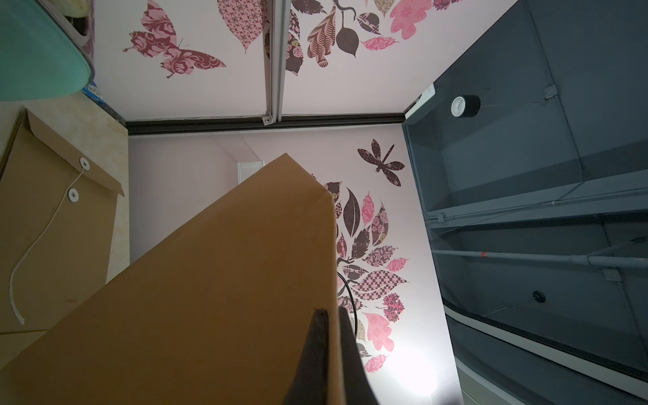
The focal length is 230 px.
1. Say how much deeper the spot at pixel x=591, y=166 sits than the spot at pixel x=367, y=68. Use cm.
117.8 centimeters
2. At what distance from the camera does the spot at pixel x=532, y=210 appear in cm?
191.1 centimeters
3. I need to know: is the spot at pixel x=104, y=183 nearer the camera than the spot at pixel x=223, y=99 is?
yes
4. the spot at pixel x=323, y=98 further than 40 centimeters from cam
yes
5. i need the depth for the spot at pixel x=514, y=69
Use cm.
226.1 centimeters
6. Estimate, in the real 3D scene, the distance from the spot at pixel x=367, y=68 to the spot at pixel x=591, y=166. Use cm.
233.5 centimeters
